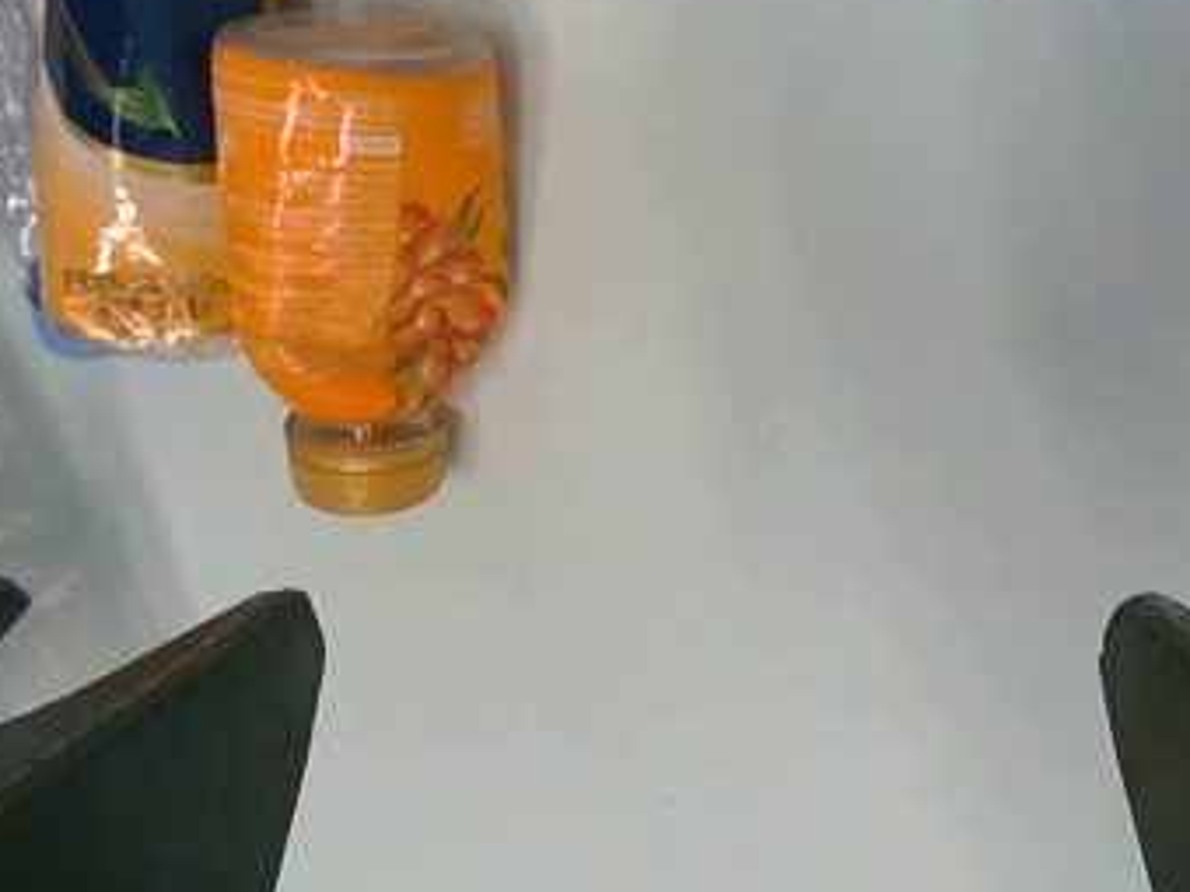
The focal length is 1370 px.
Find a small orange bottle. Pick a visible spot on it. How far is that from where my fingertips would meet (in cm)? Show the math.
Where the fingertips would meet: at (708, 617), depth: about 14.9 cm
Small orange bottle: at (362, 225), depth: about 30.5 cm
Ahead = object depth - fingertip depth = 30.5 - 14.9 = 15.6 cm
Right of the fingertips: about -7.8 cm
Down from the fingertips: about -7.0 cm
Distance = sqrt(ahead^2 + right^2 + down^2) = sqrt(15.6^2 + (-7.8)^2 + (-7.0)^2) = 18.8 cm
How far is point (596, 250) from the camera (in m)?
0.328
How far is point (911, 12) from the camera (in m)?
0.274
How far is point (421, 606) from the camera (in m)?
0.388
